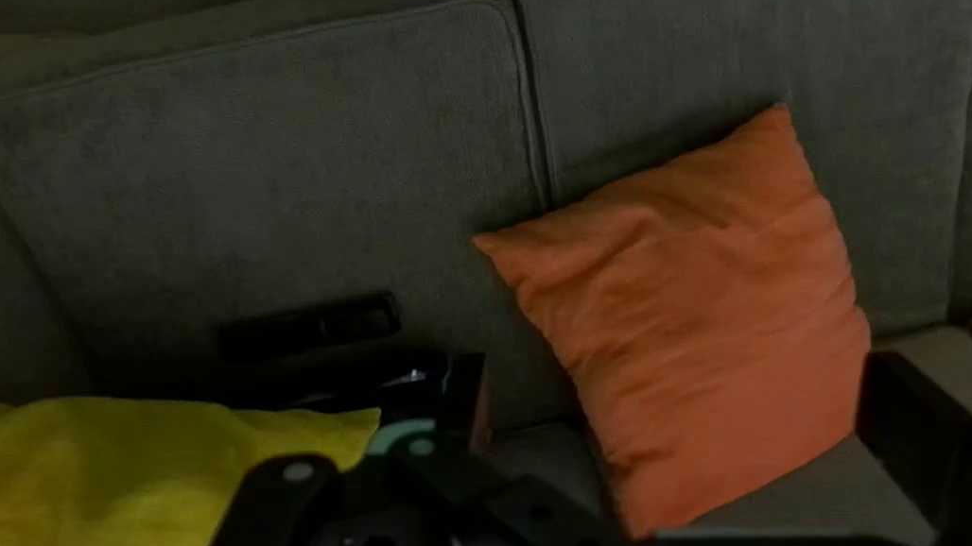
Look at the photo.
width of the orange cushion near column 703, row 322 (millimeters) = 364
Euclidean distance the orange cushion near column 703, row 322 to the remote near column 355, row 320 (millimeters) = 401
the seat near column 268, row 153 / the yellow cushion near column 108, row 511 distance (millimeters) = 360
